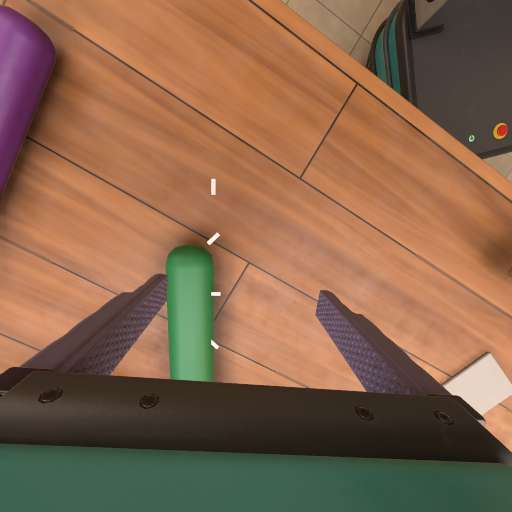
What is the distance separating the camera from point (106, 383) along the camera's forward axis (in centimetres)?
6.6

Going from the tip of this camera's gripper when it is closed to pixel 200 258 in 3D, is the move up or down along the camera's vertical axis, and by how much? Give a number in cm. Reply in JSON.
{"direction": "up", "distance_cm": 3.1}

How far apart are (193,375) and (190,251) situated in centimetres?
16.1

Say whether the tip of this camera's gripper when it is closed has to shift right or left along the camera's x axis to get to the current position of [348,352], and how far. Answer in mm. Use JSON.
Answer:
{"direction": "right", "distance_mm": 67}

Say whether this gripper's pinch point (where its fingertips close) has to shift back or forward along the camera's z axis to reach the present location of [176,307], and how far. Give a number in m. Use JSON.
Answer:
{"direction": "forward", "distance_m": 0.082}

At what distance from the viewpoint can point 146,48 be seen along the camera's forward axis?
0.27m

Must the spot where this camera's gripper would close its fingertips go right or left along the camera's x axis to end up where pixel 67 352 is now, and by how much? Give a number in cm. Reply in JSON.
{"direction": "left", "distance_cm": 6.2}

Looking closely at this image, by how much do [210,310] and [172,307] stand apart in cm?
4.6

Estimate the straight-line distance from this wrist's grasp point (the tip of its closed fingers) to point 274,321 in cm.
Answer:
16.4

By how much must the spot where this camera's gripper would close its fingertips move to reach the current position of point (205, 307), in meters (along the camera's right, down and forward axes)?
(-0.052, 0.030, 0.090)

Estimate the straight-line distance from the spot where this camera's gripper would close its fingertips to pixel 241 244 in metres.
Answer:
0.13

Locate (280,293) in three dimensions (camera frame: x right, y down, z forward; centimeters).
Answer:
(3.5, 5.4, 34.4)

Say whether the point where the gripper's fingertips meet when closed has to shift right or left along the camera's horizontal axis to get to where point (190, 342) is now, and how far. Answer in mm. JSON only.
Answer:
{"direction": "left", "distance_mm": 71}

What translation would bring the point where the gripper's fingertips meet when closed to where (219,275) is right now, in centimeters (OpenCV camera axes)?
(-4.1, -0.7, 12.7)

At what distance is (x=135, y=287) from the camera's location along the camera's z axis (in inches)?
12.94

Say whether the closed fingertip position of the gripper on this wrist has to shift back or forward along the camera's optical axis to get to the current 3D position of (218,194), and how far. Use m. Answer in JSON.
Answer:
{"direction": "forward", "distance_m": 0.104}

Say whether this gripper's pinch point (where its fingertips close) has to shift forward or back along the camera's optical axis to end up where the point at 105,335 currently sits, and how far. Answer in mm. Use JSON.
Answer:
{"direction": "back", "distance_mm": 99}

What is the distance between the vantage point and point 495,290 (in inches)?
14.34

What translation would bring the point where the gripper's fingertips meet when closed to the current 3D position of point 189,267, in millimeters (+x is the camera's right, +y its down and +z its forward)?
(-67, -21, 72)

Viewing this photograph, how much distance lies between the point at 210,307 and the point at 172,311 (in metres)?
0.04
